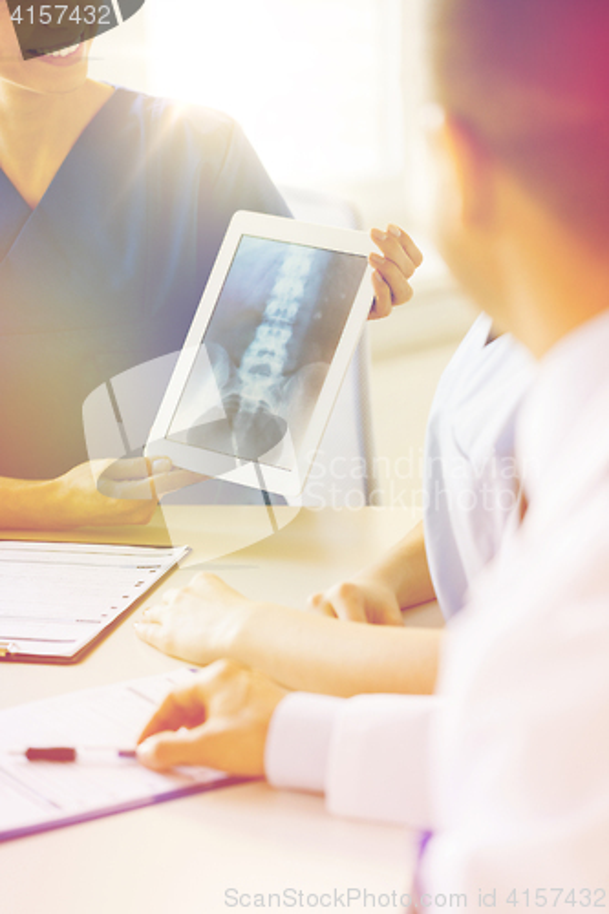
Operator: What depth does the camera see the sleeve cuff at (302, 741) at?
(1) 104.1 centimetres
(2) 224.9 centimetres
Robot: (1) 104.1 centimetres
